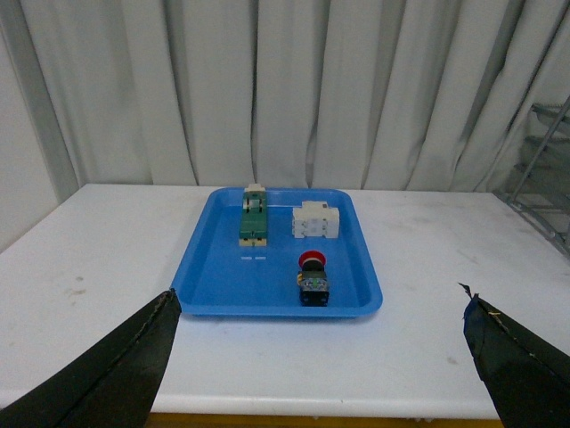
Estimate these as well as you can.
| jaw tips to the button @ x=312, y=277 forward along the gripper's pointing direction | 29 centimetres. |
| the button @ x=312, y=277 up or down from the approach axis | Down. |
